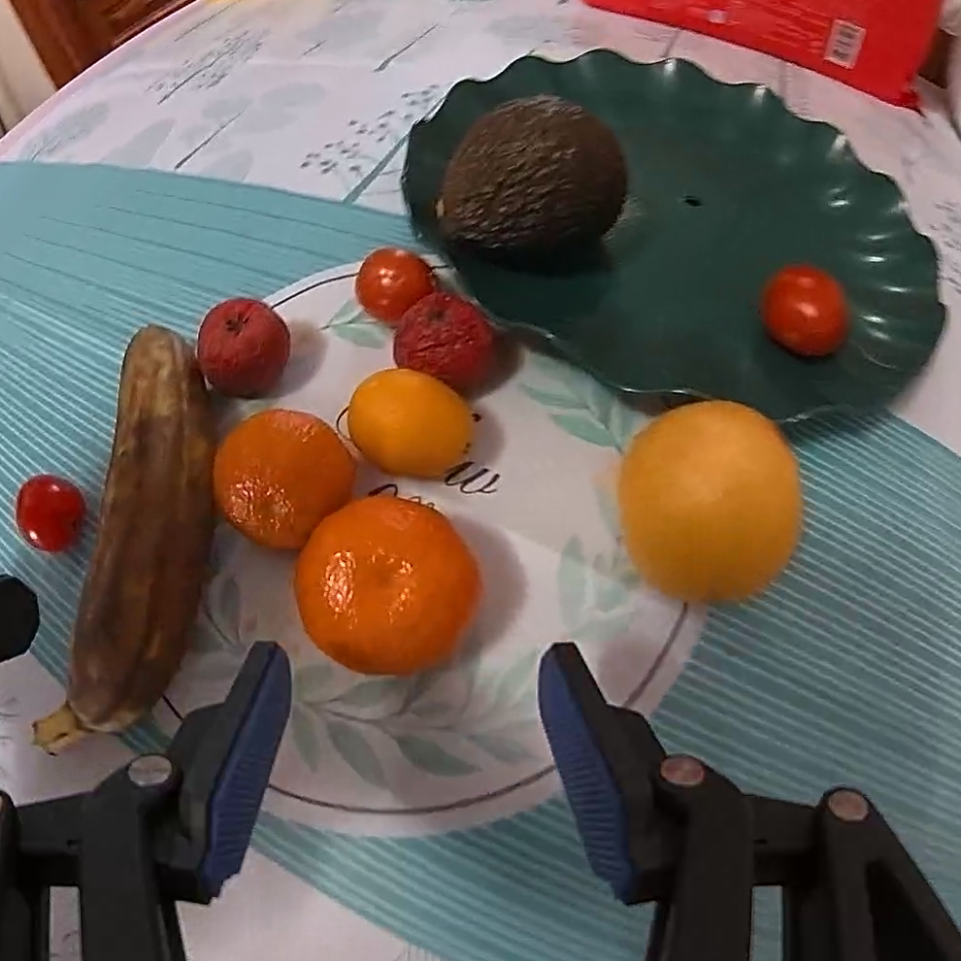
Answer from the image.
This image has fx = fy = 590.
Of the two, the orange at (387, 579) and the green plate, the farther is the green plate.
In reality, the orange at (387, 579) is 4.4 cm wide.
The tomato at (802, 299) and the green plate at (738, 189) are 9.4 cm apart.
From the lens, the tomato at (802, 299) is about 16.3 cm away.
